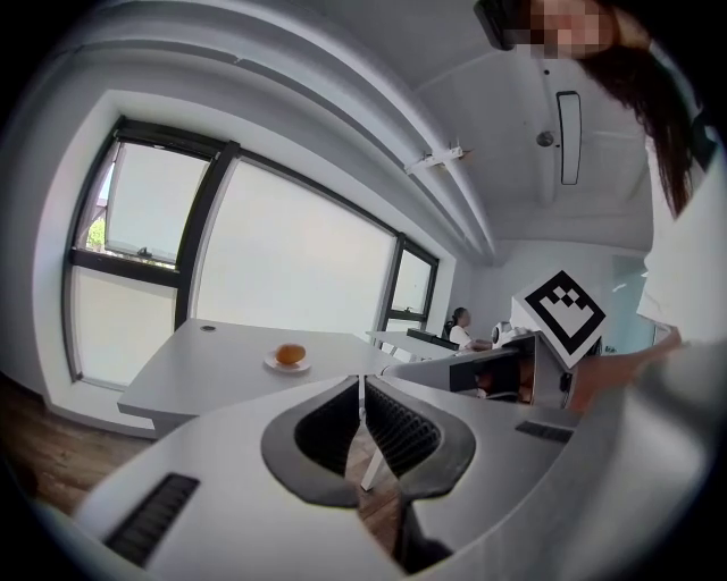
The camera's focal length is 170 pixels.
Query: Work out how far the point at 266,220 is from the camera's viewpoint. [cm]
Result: 100.7cm
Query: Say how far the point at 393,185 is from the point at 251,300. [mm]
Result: 1355mm
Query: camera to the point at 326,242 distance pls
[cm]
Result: 131.3cm
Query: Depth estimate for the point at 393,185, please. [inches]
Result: 48.7in
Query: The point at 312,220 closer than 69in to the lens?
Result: yes
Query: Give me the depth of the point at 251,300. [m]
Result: 1.019m
